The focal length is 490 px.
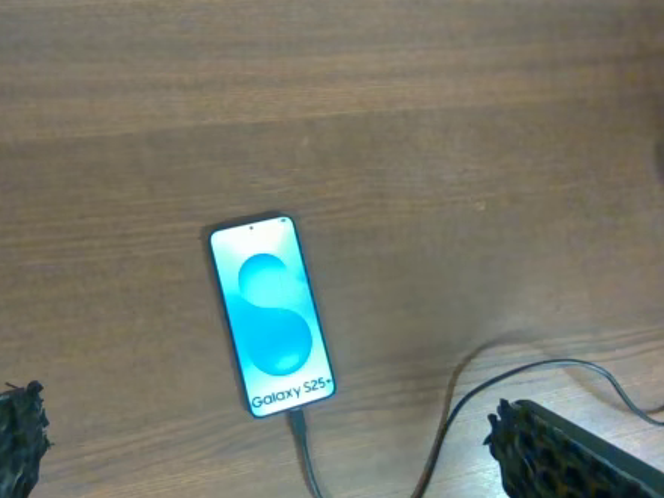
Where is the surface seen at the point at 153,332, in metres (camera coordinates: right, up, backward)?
(-0.144, -0.068, -0.382)

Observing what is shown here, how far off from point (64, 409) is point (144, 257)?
0.13m

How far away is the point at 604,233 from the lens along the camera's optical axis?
535 mm

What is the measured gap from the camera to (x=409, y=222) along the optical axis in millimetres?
467

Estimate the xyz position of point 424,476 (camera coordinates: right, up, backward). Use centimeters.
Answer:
(8.0, -19.8, -43.7)

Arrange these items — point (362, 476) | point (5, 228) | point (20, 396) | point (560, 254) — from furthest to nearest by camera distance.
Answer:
point (560, 254), point (362, 476), point (5, 228), point (20, 396)

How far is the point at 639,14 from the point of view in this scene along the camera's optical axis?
23.45 inches

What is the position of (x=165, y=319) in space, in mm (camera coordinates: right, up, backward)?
(-136, -57, -386)

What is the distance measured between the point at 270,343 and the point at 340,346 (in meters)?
0.06

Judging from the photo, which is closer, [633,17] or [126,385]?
[126,385]

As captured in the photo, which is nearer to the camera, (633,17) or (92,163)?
(92,163)

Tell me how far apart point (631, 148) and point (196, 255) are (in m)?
0.48

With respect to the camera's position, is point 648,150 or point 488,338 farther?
point 648,150

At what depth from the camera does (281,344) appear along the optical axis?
1.327ft

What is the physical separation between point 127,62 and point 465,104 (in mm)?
324

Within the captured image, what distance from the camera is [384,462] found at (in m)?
0.43

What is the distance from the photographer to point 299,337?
41.0 cm

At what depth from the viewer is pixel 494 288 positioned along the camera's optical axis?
19.11 inches

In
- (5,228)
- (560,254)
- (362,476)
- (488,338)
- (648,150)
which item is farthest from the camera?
(648,150)

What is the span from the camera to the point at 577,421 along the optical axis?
0.49m

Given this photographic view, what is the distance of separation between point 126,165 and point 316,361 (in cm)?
22.8

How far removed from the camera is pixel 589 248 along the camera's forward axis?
52.7cm
